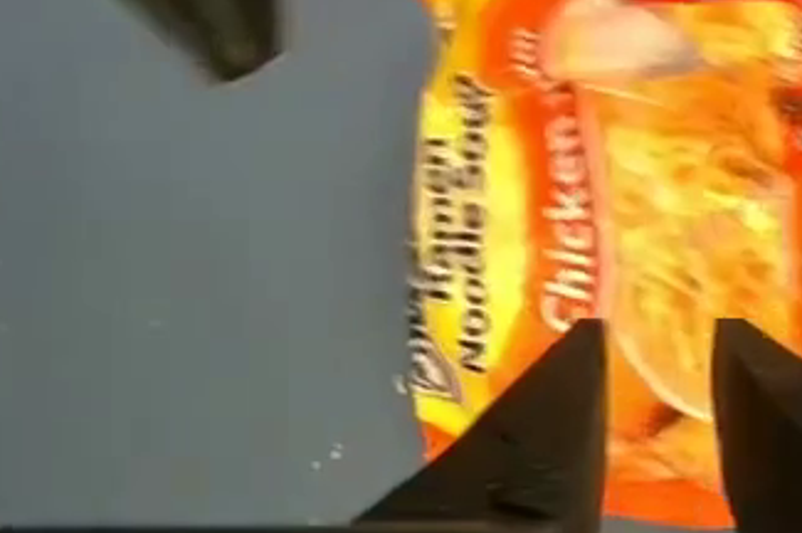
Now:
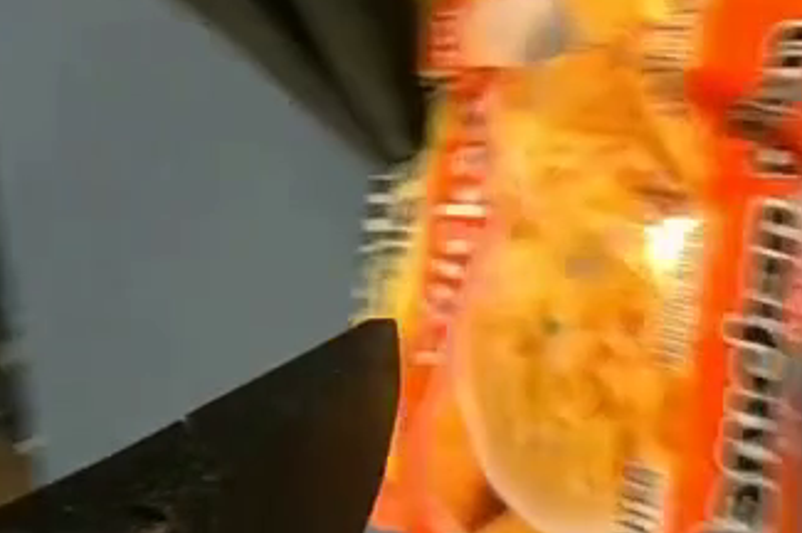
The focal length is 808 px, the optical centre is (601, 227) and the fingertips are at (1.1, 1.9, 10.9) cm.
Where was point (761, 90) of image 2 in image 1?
out of view
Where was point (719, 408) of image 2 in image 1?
out of view
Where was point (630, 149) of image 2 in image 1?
[732, 144]
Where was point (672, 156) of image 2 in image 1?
[762, 146]
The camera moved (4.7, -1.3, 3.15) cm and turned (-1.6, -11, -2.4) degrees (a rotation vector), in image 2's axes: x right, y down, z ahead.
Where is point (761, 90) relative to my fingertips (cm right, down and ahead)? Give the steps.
Match in image 1: out of view, so can't triangulate
Depth by eye ≈ 10.2 cm
Right of the camera = (x − centre x) × depth ÷ focal length = (761 − 601) × 10.2 ÷ 808 = 2.0 cm
Down from the camera = (y − centre y) × depth ÷ focal length = (90 − 227) × 10.2 ÷ 808 = -1.7 cm
From the fingertips = (right, down, depth) − fingertips = (2.0, -1.7, 10.2) − (1.1, 1.9, 10.9) = (0.9, -3.6, -0.7) cm
Between the fingers? no
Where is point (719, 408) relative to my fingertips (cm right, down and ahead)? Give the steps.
Match in image 1: out of view, so can't triangulate
Depth by eye ≈ 10.2 cm
Right of the camera = (x − centre x) × depth ÷ focal length = (719 − 601) × 10.2 ÷ 808 = 1.5 cm
Down from the camera = (y − centre y) × depth ÷ focal length = (408 − 227) × 10.2 ÷ 808 = 2.3 cm
From the fingertips = (right, down, depth) − fingertips = (1.5, 2.3, 10.2) − (1.1, 1.9, 10.9) = (0.4, 0.4, -0.7) cm
Between the fingers? yes
